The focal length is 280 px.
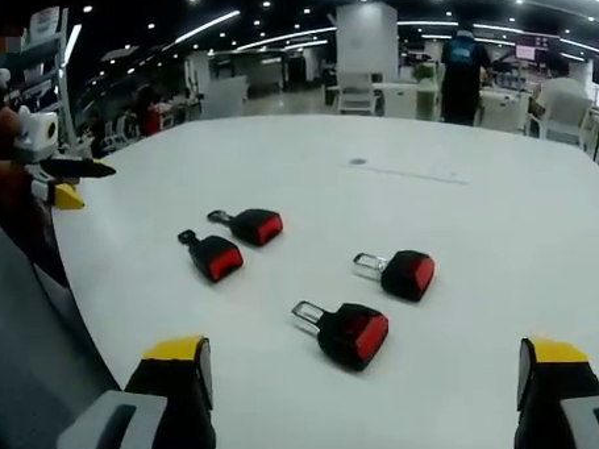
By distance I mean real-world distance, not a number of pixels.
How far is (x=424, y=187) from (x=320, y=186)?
0.199 meters

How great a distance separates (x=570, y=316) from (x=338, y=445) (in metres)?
0.266

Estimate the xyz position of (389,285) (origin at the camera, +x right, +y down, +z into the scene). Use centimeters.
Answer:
(9.2, 6.4, 27.4)

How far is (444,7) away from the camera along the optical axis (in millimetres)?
3515

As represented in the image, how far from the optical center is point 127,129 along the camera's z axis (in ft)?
12.706

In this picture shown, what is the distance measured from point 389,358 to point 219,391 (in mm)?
152

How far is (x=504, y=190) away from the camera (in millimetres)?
427

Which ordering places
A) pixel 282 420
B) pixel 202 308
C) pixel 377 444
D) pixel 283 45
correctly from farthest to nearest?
1. pixel 283 45
2. pixel 202 308
3. pixel 282 420
4. pixel 377 444

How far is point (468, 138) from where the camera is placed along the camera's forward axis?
2.440ft

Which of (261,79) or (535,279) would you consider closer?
(535,279)

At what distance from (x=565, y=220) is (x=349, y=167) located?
1.519 feet

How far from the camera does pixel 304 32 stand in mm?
4996

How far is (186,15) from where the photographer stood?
14.074ft

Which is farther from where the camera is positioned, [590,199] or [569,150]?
[569,150]

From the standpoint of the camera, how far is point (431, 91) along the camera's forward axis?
2.815m

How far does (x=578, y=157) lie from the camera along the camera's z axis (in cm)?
55.4

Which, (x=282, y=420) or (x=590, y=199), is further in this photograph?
(x=590, y=199)

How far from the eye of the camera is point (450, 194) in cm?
44.2

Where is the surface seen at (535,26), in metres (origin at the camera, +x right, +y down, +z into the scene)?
(4.083, -3.769, 2.705)

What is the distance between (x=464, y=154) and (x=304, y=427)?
0.706 m

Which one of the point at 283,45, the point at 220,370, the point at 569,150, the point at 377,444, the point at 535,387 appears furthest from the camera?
the point at 283,45

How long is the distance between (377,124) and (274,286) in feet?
2.832

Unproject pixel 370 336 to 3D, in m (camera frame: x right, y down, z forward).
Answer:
(0.054, 0.091, 0.206)
